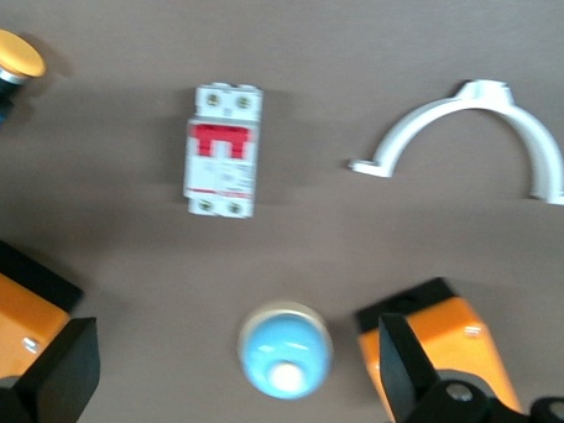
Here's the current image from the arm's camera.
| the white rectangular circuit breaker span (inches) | 3.1 |
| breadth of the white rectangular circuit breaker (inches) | 1.5 |
